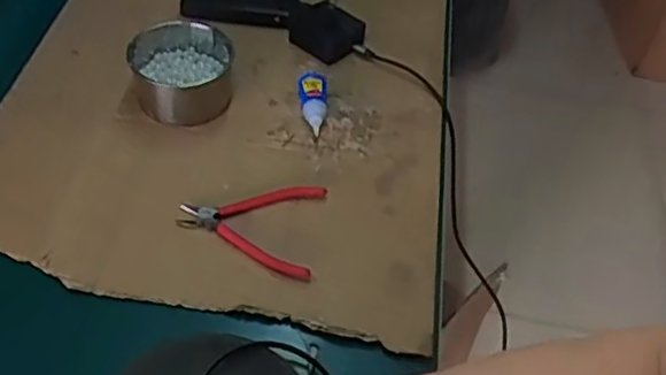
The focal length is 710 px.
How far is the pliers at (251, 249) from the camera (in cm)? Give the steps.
Edge pixels: (176, 221), (326, 189)
Real span across the view ~ 16.0 cm
Span in the image = sqrt((326 - 176)**2 + (221 - 189)**2) = 153 px
Distance from the camera = focal length * real span / span in the image = 710 * 16.0 / 153 = 74.2 cm
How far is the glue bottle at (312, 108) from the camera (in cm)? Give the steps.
Edge pixels: (315, 71), (315, 137)
Real span across the view ~ 8.1 cm
Span in the image = 137 - 71 = 66 px
Distance from the camera = focal length * real span / span in the image = 710 * 8.1 / 66 = 87.1 cm
